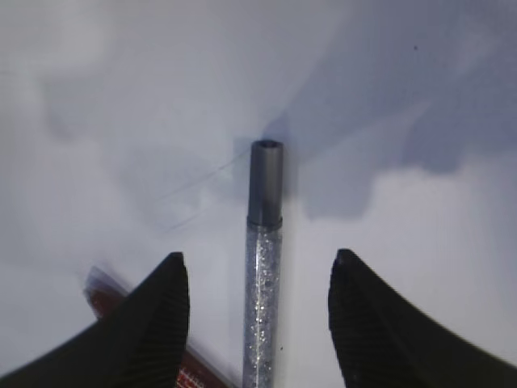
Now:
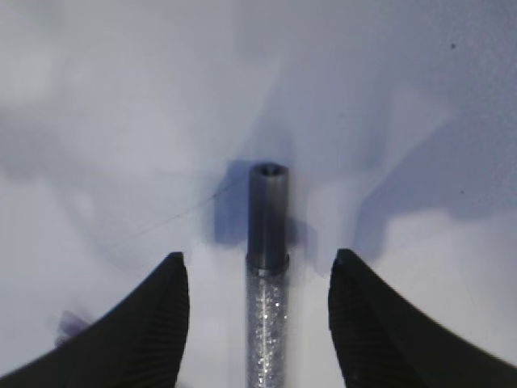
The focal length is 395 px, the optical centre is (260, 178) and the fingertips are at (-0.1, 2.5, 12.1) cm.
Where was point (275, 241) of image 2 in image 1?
[271, 202]
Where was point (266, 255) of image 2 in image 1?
[263, 213]
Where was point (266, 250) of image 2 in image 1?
[264, 208]
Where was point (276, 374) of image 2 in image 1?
[269, 320]
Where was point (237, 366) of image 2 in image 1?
[238, 310]
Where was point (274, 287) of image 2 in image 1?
[269, 241]
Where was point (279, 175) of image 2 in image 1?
[275, 147]
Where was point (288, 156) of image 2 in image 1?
[285, 133]
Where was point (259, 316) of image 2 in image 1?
[256, 267]
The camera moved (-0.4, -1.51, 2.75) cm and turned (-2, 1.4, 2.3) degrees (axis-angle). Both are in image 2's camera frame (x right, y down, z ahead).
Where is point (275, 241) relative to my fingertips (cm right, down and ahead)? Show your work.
Match in image 1: (271, 202)
Lens distortion: small
With the camera's turn undone = (271, 202) rotated by (2, -1.4, -2.3) degrees = (262, 188)
Disparity in y = 188 - 241 = -53 px
Pixels from centre = 188 - 178 = 10 px
Depth = (focal length × move down - pixels from centre × move ahead) / disparity = (395 × (-1.51) - 10 × 2.75) / (-53) = (-596.45 - 27.5) / (-53) = -623.95 / (-53) = 11.8 cm
Right of the camera = (x - centre x) × depth / focal length = (275 - 260) × 11.8 / 395 = 0.4 cm
Down from the camera = (y - centre y) × depth / focal length = (241 - 178) × 11.8 / 395 = 1.9 cm
From the fingertips = (right, down, depth) - fingertips = (0.4, 1.9, 11.8) - (-0.1, 2.5, 12.1) = (0.5, -0.6, -0.3) cm
If I closed now, would that point be between the fingertips? yes
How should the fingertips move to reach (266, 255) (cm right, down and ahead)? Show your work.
Match in image 1: (263, 213)
Lens distortion: small
With the camera's turn undone = (263, 213) rotated by (2, -1.4, -2.3) degrees = (254, 199)
Disparity in y = 199 - 255 = -56 px
Pixels from centre = 199 - 178 = 21 px
Depth = (focal length × move down - pixels from centre × move ahead) / disparity = (395 × (-1.51) - 21 × 2.75) / (-56) = (-596.45 - 57.75) / (-56) = -654.2 / (-56) = 11.7 cm
Right of the camera = (x - centre x) × depth / focal length = (266 - 260) × 11.7 / 395 = 0.2 cm
Down from the camera = (y - centre y) × depth / focal length = (255 - 178) × 11.7 / 395 = 2.3 cm
From the fingertips = (right, down, depth) - fingertips = (0.2, 2.3, 11.7) - (-0.1, 2.5, 12.1) = (0.3, -0.2, -0.4) cm
If I closed now, would that point be between the fingertips? yes
